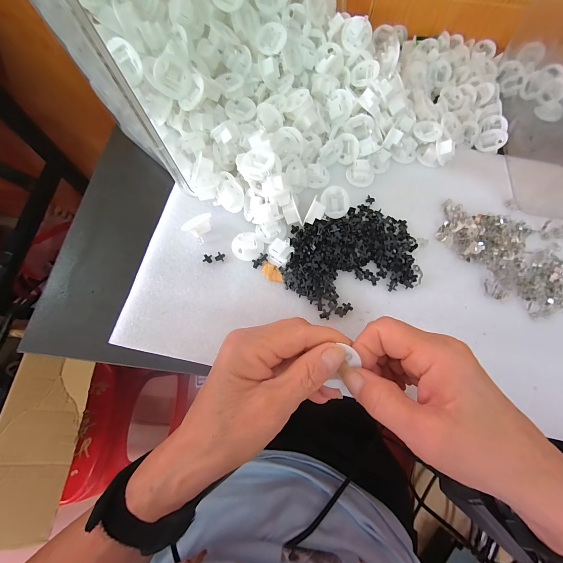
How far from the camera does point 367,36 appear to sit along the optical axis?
0.296 metres

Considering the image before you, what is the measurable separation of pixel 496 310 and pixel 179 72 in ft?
1.272

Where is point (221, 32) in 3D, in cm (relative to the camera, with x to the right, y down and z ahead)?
(-6.0, -25.1, 27.3)

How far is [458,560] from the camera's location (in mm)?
394

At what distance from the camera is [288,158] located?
294 mm

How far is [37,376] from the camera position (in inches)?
15.75

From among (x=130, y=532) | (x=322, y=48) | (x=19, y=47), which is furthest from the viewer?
(x=19, y=47)

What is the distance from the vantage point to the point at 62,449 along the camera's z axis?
388 millimetres

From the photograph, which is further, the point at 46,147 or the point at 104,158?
the point at 46,147

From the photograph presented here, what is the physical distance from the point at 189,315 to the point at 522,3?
1.864 feet

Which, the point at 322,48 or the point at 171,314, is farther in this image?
the point at 322,48

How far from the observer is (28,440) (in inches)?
14.86

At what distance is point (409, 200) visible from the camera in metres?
0.313

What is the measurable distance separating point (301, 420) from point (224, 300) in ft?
1.157

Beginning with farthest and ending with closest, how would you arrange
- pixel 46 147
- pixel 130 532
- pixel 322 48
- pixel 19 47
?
pixel 46 147, pixel 19 47, pixel 322 48, pixel 130 532

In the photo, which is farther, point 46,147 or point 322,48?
point 46,147

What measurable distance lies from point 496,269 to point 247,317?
0.265m

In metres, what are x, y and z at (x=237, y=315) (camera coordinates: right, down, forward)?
(-0.043, 0.034, 0.265)

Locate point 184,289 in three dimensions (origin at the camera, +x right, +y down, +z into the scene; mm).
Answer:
(-96, 8, 269)

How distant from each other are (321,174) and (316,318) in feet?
0.545

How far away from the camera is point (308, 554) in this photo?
0.238m

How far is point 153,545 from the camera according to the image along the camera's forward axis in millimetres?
174

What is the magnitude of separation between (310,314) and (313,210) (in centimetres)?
10.3
